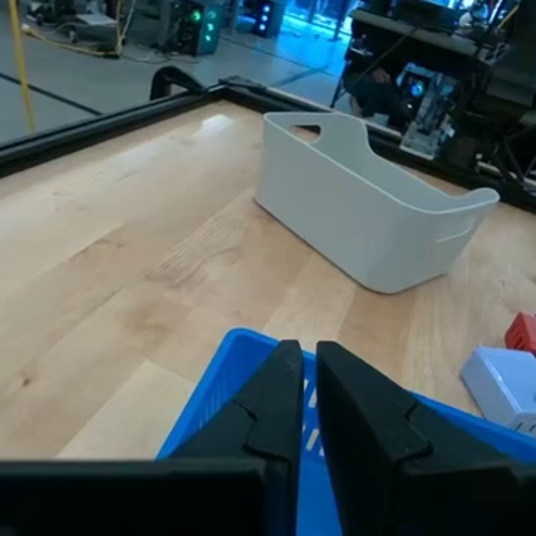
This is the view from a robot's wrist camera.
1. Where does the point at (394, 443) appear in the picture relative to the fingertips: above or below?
Below.
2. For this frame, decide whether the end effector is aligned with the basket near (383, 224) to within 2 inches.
Nope.
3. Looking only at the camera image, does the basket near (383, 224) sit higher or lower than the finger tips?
Higher.
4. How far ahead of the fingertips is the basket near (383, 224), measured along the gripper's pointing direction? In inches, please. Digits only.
10.5
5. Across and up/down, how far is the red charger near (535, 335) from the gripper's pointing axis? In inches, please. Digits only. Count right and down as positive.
(7.5, 4.3)
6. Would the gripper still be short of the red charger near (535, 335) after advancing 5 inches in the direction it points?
Yep.
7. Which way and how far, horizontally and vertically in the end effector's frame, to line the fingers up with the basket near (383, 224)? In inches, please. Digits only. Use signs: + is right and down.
(3.2, 1.4)
